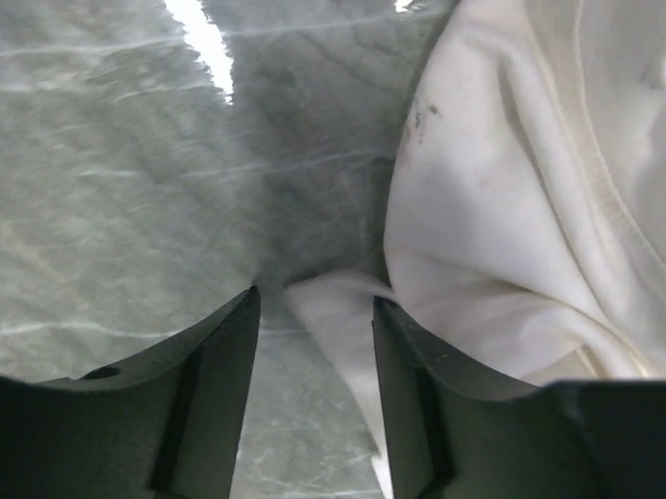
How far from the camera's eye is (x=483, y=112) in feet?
0.362

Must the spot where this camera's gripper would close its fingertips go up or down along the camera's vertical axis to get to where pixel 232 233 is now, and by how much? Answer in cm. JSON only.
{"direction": "up", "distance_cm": 2.4}

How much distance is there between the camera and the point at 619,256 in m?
0.128

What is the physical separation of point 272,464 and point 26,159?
0.180 metres

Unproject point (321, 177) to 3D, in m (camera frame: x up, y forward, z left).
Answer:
(0.023, 0.127, 0.003)

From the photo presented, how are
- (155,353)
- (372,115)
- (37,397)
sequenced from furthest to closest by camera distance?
(372,115), (155,353), (37,397)

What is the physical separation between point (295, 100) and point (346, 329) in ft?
0.282

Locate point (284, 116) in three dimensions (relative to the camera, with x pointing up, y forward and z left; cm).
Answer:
(3.9, 11.7, 1.4)

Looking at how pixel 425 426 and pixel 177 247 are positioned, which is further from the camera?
pixel 177 247

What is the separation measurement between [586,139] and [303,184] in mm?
83

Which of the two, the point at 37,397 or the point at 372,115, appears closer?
the point at 37,397

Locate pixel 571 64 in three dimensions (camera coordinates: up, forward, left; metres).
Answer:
(0.049, 0.106, -0.063)

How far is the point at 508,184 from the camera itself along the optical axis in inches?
4.70

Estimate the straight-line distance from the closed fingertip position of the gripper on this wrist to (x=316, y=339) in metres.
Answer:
0.024

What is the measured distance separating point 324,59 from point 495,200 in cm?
6.4

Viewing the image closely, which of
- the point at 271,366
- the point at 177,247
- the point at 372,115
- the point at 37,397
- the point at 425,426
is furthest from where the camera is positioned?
the point at 271,366

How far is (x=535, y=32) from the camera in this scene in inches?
3.99

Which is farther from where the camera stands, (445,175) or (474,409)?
(445,175)

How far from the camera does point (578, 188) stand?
11.7 centimetres

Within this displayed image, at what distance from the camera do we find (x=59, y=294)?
0.155 m

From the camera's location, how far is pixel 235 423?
0.380 feet

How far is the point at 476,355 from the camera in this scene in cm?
14.6

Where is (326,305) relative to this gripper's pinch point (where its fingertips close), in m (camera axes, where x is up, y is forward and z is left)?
(-0.002, 0.003, -0.004)

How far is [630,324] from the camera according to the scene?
137 mm

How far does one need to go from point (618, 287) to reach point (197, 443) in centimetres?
13.4

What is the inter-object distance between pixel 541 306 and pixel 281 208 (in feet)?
0.303

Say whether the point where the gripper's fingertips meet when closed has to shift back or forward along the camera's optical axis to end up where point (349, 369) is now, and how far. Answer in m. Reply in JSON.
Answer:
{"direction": "forward", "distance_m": 0.021}
